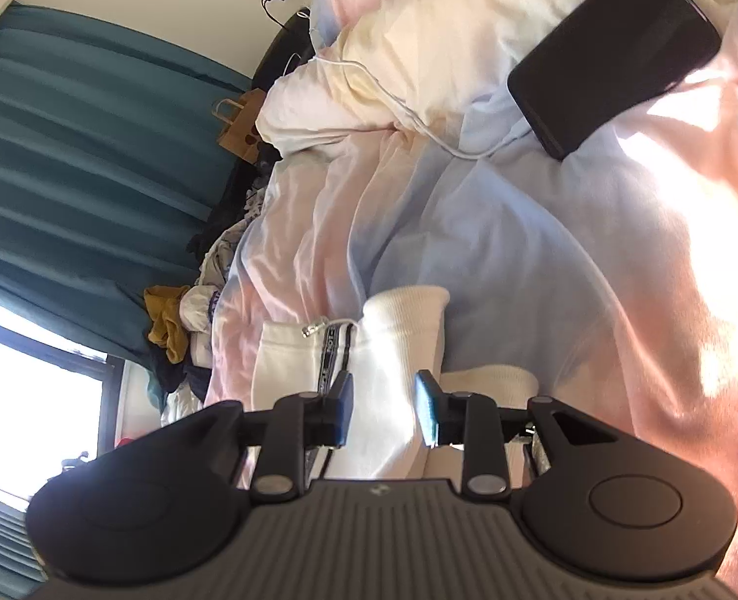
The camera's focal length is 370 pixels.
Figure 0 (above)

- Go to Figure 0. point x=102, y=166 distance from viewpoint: 1.219 m
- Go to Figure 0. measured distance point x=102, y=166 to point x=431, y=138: 1.592 m
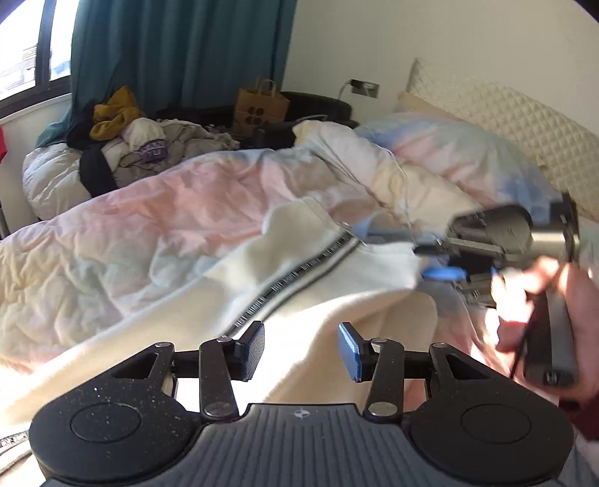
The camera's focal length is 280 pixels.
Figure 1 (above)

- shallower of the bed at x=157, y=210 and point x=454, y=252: point x=454, y=252
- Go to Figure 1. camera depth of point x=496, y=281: 0.223 m
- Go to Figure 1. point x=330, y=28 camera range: 1.299 m
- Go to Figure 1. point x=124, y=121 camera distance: 0.795 m
